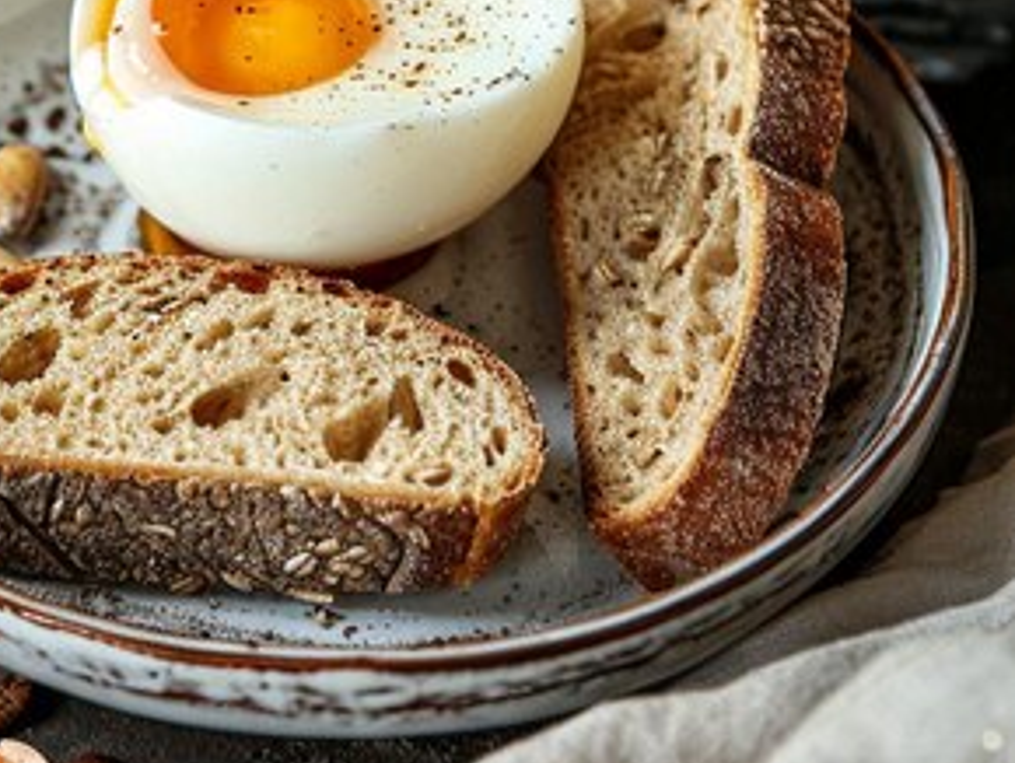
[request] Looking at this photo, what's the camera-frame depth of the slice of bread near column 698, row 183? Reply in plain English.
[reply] Maybe 50.7 cm.
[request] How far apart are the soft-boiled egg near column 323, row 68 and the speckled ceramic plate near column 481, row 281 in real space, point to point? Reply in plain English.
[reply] roughly 4.1 cm
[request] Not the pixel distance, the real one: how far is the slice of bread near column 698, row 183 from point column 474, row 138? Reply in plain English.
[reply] Roughly 3.0 cm.
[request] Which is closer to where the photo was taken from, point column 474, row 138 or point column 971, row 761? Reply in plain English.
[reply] Point column 971, row 761 is closer.
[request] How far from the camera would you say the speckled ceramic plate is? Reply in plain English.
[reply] Depth: 52.6 cm.
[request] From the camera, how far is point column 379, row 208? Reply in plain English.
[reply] Somewhere near 49.7 cm.
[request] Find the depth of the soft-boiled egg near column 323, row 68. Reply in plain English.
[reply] 50.3 cm.
